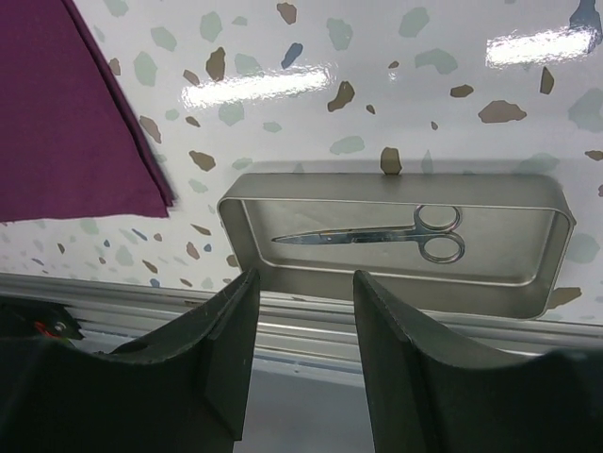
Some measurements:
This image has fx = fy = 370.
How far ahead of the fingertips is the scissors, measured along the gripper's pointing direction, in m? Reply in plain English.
Approximately 0.072 metres.
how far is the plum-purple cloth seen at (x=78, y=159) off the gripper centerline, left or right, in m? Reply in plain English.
Best guess: 0.181 metres to the left.
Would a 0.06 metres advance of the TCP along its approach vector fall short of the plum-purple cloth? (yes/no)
yes
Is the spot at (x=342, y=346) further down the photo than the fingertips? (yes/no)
Yes.
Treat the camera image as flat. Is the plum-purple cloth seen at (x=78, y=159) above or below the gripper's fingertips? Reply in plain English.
The plum-purple cloth seen at (x=78, y=159) appears above the gripper's fingertips in the camera image.
